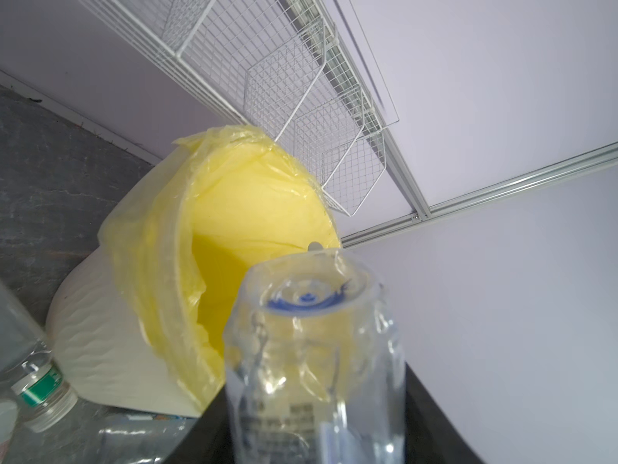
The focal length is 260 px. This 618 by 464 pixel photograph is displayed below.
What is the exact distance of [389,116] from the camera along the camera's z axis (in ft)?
1.557

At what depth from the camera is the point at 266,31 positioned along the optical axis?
35.2cm

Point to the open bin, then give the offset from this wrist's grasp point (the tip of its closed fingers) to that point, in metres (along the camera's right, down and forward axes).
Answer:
[102,341], offset (-0.181, 0.039, 0.138)

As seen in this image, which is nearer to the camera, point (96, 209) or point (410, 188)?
point (96, 209)

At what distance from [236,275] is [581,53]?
0.639m

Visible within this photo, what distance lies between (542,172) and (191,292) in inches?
32.75

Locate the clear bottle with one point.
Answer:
(314, 362)

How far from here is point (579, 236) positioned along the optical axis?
60.2 centimetres

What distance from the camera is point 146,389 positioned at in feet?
0.716

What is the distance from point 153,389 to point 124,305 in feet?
0.224

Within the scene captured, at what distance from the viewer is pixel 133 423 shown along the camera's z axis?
37.3 centimetres

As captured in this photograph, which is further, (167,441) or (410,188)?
(410,188)

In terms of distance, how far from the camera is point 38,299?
0.330 m

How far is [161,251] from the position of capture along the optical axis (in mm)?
165

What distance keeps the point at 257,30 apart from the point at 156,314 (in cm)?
35.4

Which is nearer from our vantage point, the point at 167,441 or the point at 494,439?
the point at 167,441

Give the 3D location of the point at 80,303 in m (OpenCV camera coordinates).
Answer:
(-0.225, 0.065, 0.266)

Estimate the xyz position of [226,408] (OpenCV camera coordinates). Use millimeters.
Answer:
(-22, 45, 72)

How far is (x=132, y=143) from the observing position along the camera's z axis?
47.9 cm
